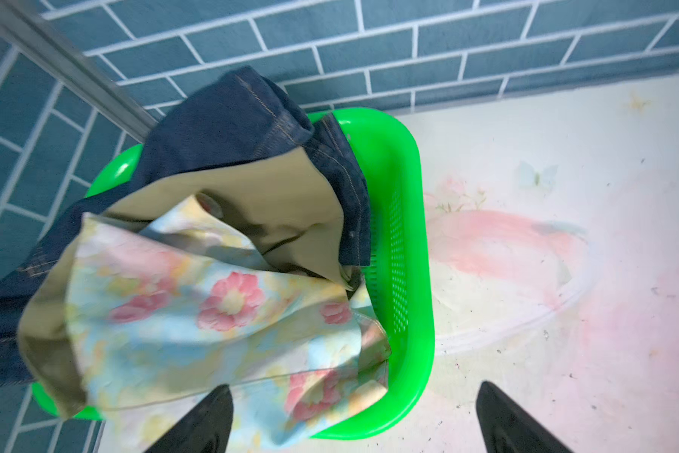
Input: With respect to the gripper's fingertips, which is closer: the khaki skirt @ (x=274, y=196) or the green basket @ (x=411, y=236)?
Output: green basket
Input: The denim skirt @ (x=219, y=125) and the floral skirt @ (x=219, y=314): which one is closer to the gripper's fingertips?
Output: floral skirt
